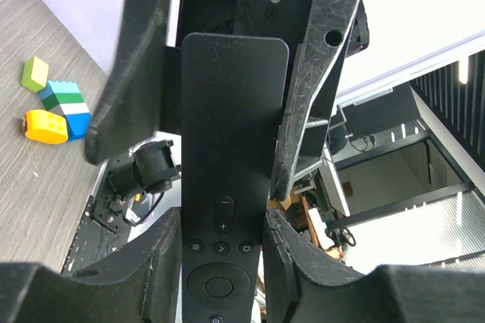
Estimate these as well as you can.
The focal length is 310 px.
Which half, top or bottom, does the lime block near <34, 73> occupy after the frame is given a three-quarter turn clockwise?
bottom

Which way should the gripper drift, right or left, to steer clear of the lime block near <34, 73>?
right

